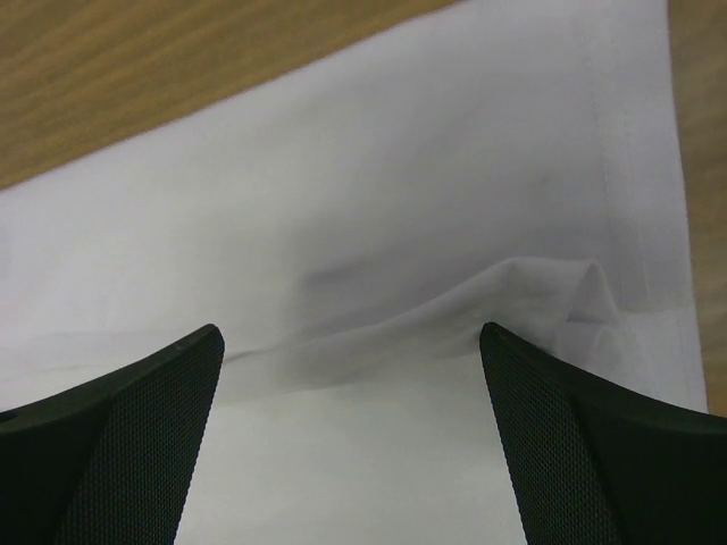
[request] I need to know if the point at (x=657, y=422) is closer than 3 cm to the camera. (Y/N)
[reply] N
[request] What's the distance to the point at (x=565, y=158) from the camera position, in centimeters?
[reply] 13.2 cm
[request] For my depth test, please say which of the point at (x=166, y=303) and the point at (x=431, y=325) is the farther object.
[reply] the point at (x=166, y=303)
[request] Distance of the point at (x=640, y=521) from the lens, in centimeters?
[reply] 6.5 cm
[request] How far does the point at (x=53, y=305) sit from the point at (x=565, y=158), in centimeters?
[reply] 24.3 cm
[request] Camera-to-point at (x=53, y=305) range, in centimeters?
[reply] 22.5 cm
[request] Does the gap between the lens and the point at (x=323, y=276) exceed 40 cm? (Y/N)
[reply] N
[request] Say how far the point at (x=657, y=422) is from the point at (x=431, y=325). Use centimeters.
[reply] 9.9 cm
